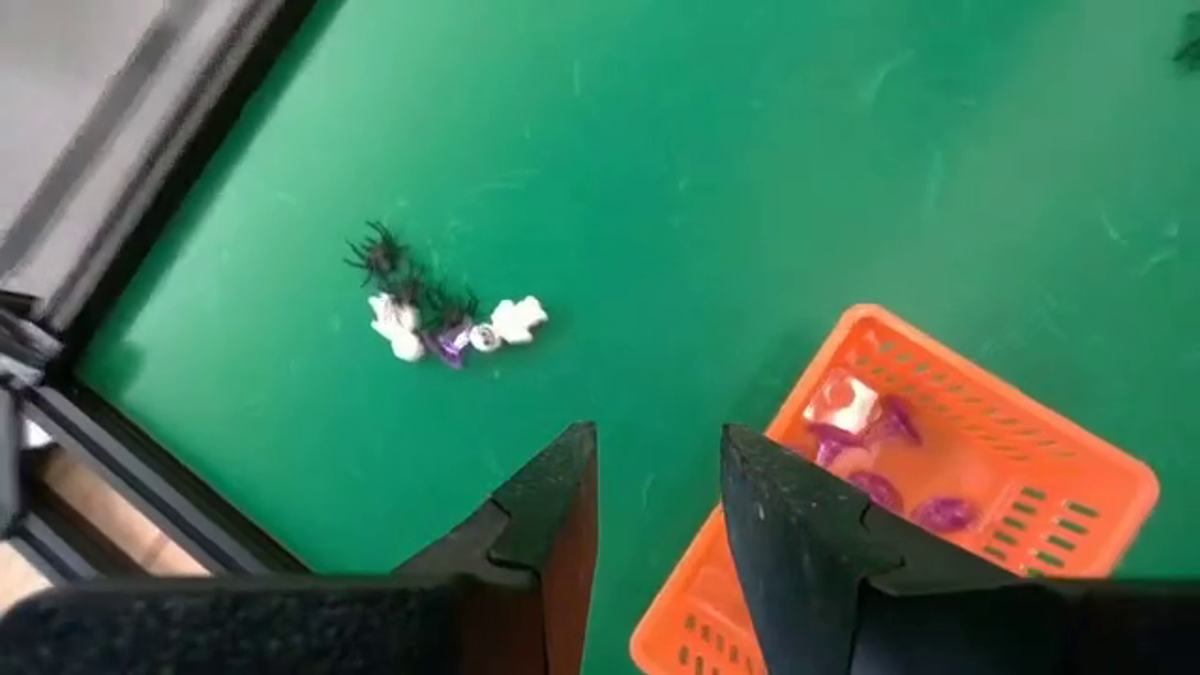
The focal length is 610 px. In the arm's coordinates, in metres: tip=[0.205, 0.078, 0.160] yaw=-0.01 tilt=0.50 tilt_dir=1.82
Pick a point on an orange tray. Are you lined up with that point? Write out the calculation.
Orange tray: pixel (1064, 494)
Going straight down, the gripper lands at: (679, 435)
Gap right in the picture ≈ 0.141 m
Gap up in the picture ≈ -0.021 m
Picture right, in the arm's axes = (cos(yaw), sin(yaw)) = (cos(-0.01), sin(-0.01)) = (1.000, -0.010)
Picture up, in the arm's axes = (-sin(yaw), cos(yaw)) = (0.010, 1.000)
Move = gap right × picture right + gap up × picture up = 0.141 × (1.000, -0.010) + (-0.021) × (0.010, 1.000) = (0.141, -0.022) m
New position = tip + move = (0.205, 0.078) + (0.141, -0.022) = (0.346, 0.056) m
Length of the move = √(0.141² + (-0.022)²) = 0.143 m
Lined up (within 0.02 m)? 0.143 ≥ 0.02, so no
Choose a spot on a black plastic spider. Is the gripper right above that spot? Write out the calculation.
Black plastic spider: pixel (381, 254)
Going straight down, the gripper lands at: (679, 435)
Gap right in the picture ≈ -0.146 m
Gap up in the picture ≈ 0.090 m
Picture right, in the arm's axes = (cos(yaw), sin(yaw)) = (cos(-0.01), sin(-0.01)) = (1.000, -0.010)
Picture up, in the arm's axes = (-sin(yaw), cos(yaw)) = (0.010, 1.000)
Move = gap right × picture right + gap up × picture up = -0.146 × (1.000, -0.010) + 0.090 × (0.010, 1.000) = (-0.145, 0.091) m
New position = tip + move = (0.205, 0.078) + (-0.145, 0.091) = (0.060, 0.169) m
Length of the move = √((-0.145)² + 0.091²) = 0.171 m
Lined up (within 0.02 m)? 0.171 ≥ 0.02, so no
